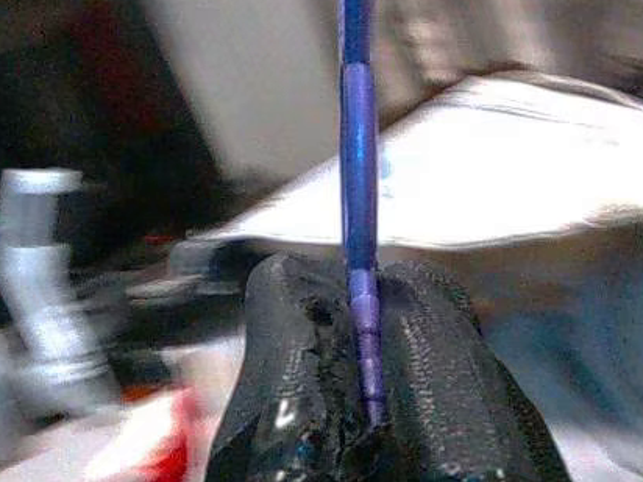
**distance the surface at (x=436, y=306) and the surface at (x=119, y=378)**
22.8 centimeters

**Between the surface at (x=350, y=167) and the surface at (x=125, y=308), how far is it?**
21.0 centimeters

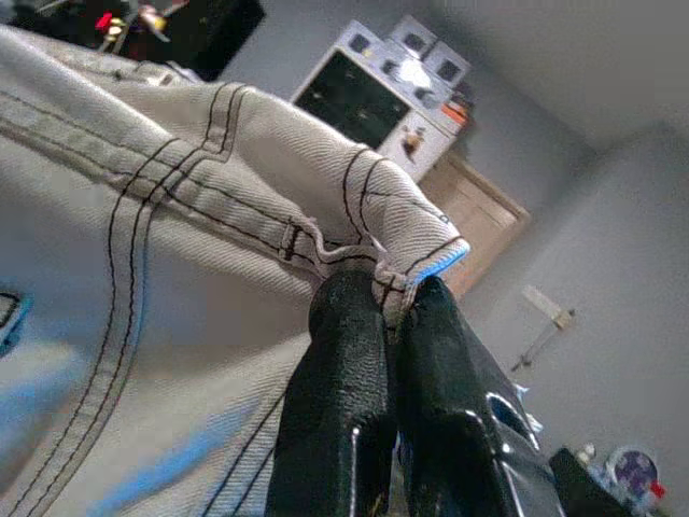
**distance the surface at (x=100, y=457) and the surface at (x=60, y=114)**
8.7 centimeters

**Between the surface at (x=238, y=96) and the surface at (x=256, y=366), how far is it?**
6.7 centimeters

